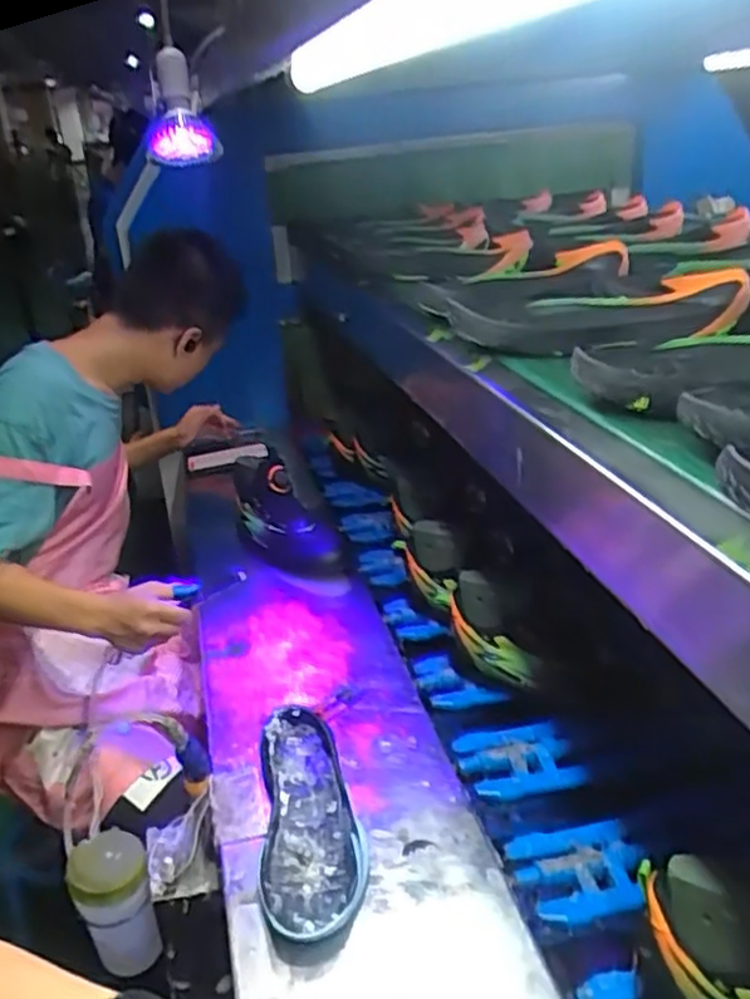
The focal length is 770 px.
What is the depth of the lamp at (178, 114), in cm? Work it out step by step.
Edge pixels: (162, 47), (208, 163)
True size ≈ 14.6 cm
Apparent size = √((208 − 162)² + (163 − 47)²) = 125 px
Depth = focal length × true size / apparent size = 770 × 14.6 / 125 = 89.9 cm
